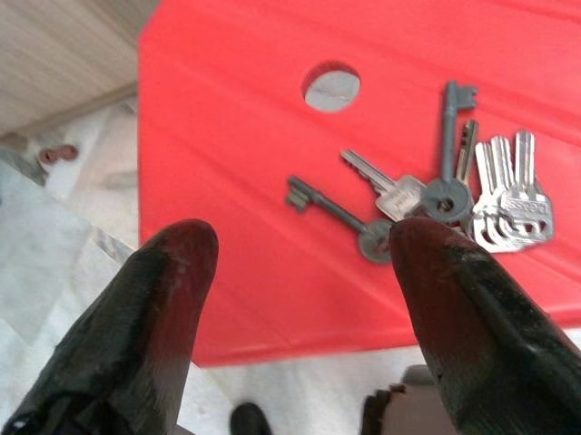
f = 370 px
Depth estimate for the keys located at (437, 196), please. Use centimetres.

15.3 cm.

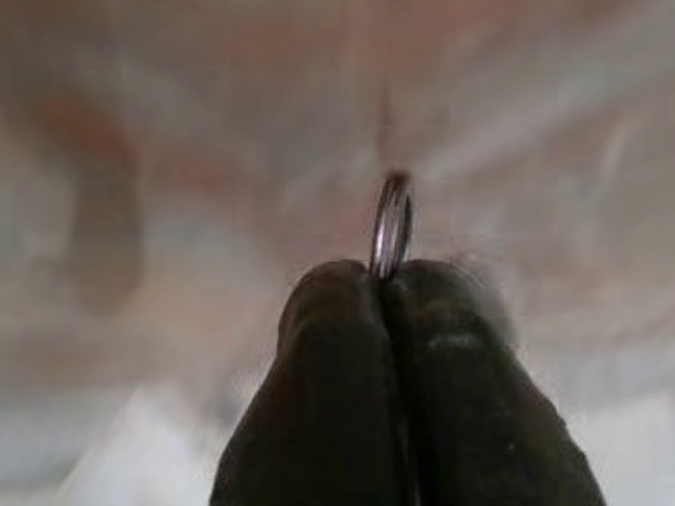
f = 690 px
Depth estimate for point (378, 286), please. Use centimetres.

8.6 cm.

